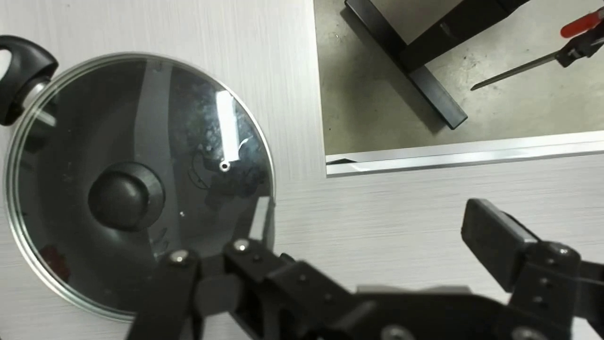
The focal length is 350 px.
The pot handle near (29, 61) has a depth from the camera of 31.0 cm.
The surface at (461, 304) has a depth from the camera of 9.2 cm.
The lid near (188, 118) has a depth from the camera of 31.8 cm.
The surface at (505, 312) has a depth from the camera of 8.0 cm.
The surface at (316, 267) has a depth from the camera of 44.5 cm.
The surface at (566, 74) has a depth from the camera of 131.5 cm.
